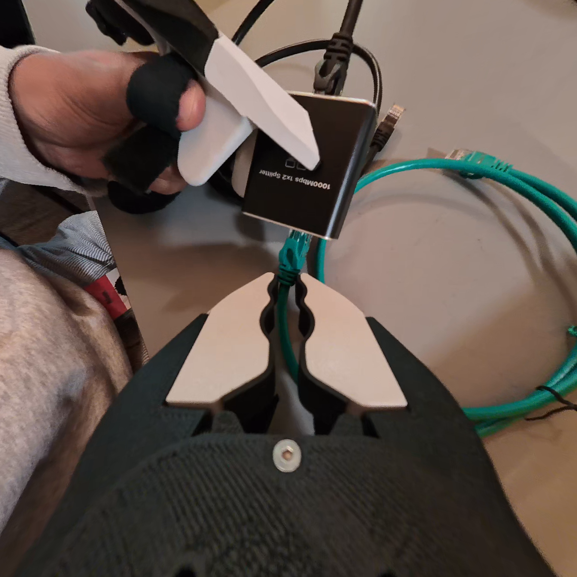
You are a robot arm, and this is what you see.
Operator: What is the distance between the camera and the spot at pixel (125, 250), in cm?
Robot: 18.1
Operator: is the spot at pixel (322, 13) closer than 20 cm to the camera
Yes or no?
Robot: No
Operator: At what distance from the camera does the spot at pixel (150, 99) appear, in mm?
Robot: 106
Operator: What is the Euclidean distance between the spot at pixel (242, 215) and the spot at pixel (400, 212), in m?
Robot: 0.117
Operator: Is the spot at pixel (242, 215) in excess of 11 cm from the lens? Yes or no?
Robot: Yes
